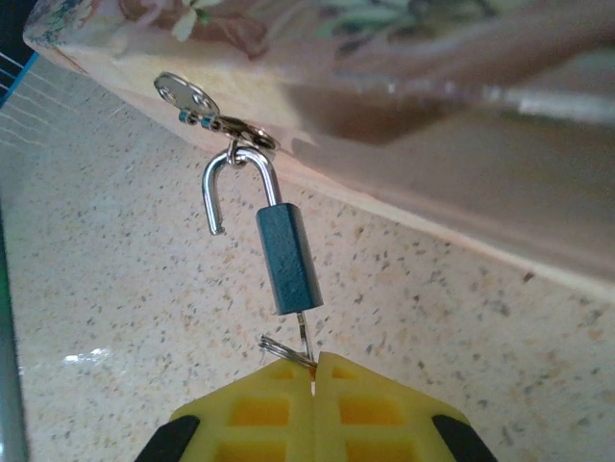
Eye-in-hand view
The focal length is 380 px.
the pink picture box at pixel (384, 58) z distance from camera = 5.0 centimetres.
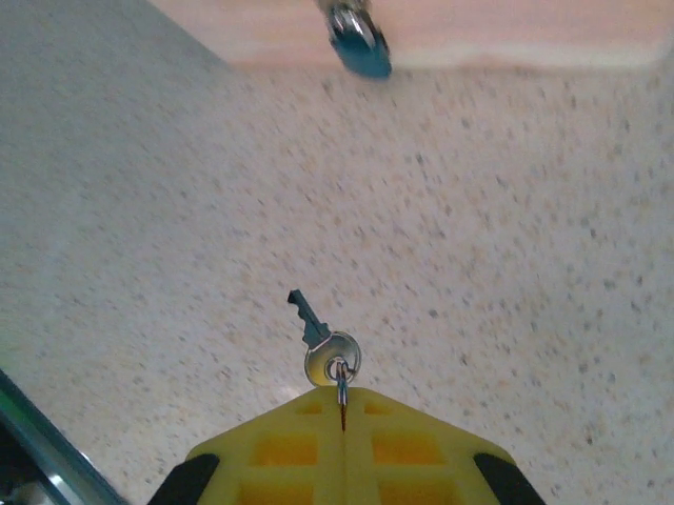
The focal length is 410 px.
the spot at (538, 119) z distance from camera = 18.0 centimetres.
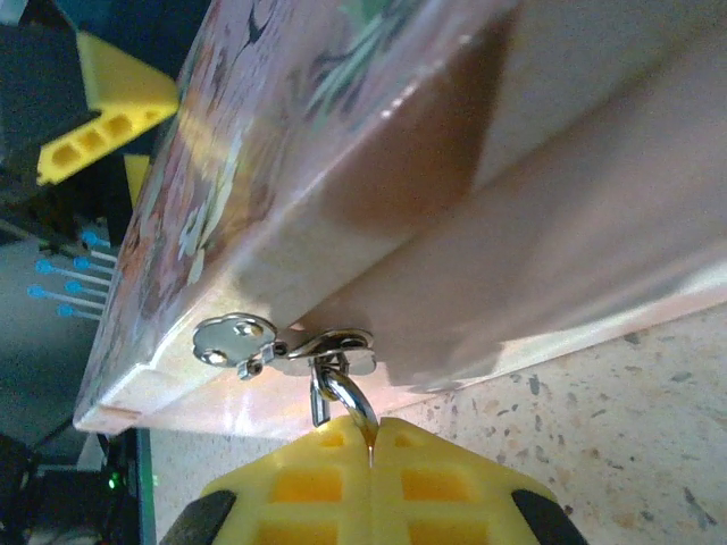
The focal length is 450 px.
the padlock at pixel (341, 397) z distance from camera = 9.4 centimetres.
